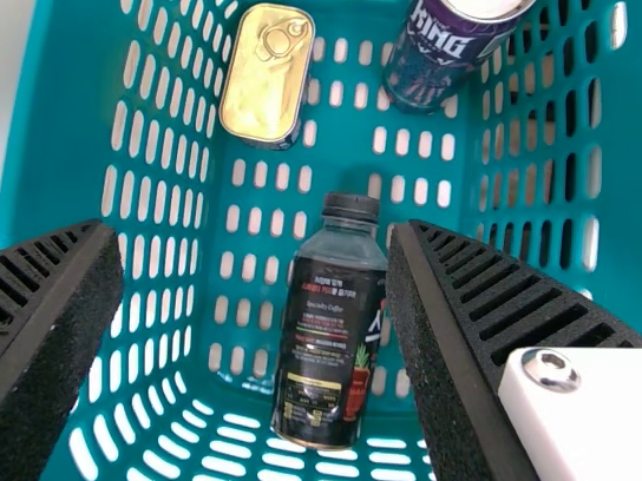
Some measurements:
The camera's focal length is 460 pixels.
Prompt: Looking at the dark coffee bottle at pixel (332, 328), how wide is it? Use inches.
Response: About 2.4 inches.

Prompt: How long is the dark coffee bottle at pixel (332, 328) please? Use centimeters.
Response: About 16.2 centimeters.

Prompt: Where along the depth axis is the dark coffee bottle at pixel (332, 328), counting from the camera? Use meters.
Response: About 0.289 meters.

